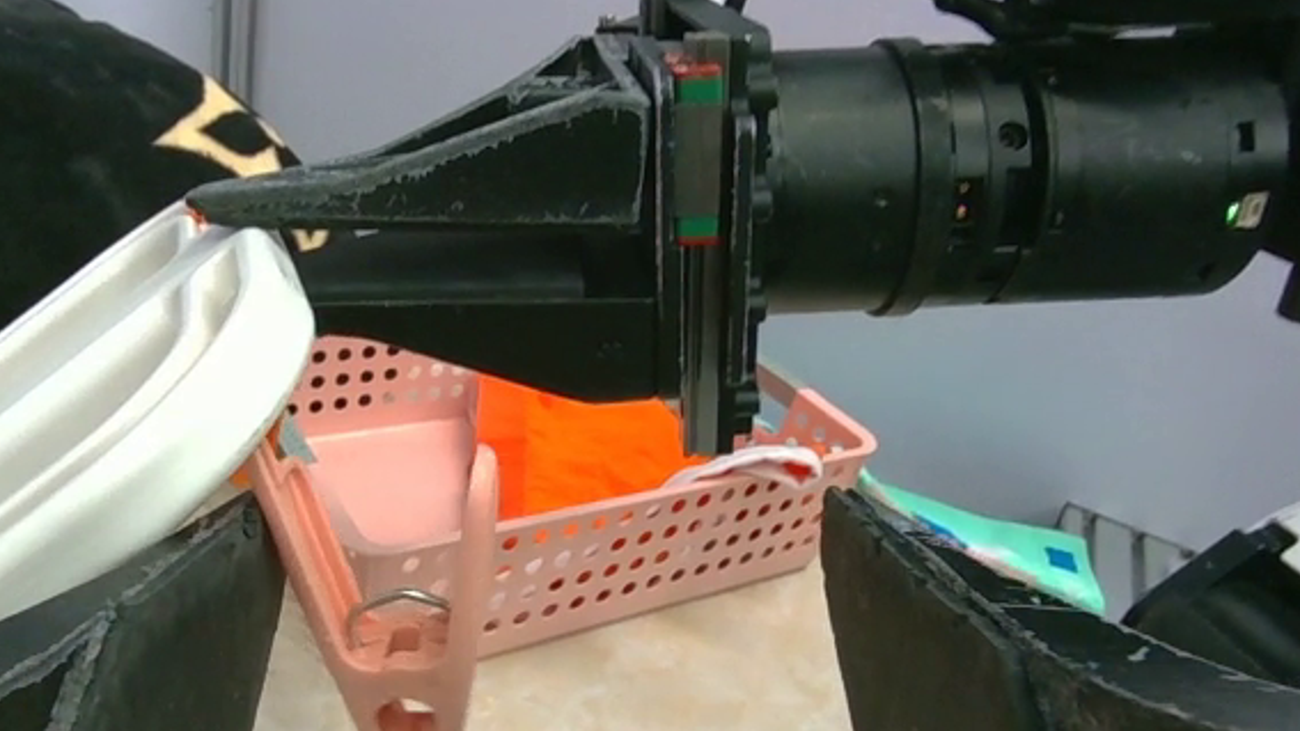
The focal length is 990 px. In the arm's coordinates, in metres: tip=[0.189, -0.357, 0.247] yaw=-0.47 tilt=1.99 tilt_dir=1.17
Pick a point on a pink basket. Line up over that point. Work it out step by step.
Pink basket: pixel (608, 560)
Where the gripper would land: below the picture
Offset right in the picture ≈ 0.055 m
Offset up in the picture ≈ 0.245 m
Picture right, in the arm's axes = (cos(yaw), sin(yaw)) = (cos(-0.47), sin(-0.47)) = (0.892, -0.453)
Picture up, in the arm's axes = (-sin(yaw), cos(yaw)) = (0.453, 0.892)
Move = offset right * picture right + offset up * picture up = 0.055 * (0.892, -0.453) + 0.245 * (0.453, 0.892) = (0.160, 0.194) m
Target = tip + move = (0.189, -0.357) + (0.160, 0.194) = (0.349, -0.163) m
Distance to move = sqrt(0.160^2 + 0.194^2) = 0.251 m
Already lined up (within 0.02 m)? 0.251 >= 0.02, so no
